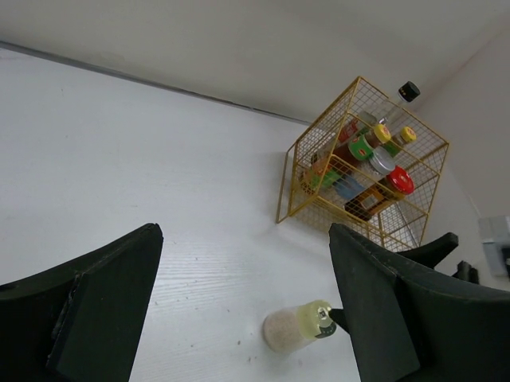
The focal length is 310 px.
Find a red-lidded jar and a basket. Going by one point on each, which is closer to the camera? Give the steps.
Red-lidded jar: pixel (374, 199), depth: about 62.3 cm
Basket: pixel (397, 216), depth: about 85.6 cm
Comparison: 62.3 < 85.6
Closer to the camera: red-lidded jar
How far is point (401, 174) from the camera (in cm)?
59.8
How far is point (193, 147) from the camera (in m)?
0.589
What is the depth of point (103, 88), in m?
0.547
